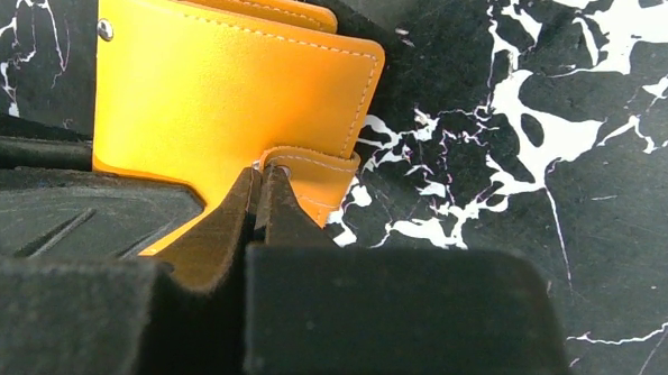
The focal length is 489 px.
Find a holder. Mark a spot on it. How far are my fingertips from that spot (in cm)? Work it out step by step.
Where the fingertips would meet: pixel (261, 177), depth ≈ 14.9 cm
Holder: pixel (226, 97), depth ≈ 14.2 cm
Ahead = object depth − fingertip depth = 14.2 − 14.9 = -0.7 cm
Right of the fingertips ≈ -1.0 cm
Down from the fingertips ≈ -2.4 cm
Total distance = √(ahead² + right² + down²) = √((-0.7)² + (-1.0)² + (-2.4)²) = 2.7 cm
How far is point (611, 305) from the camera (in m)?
0.138
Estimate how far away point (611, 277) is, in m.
0.135
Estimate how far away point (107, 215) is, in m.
0.162
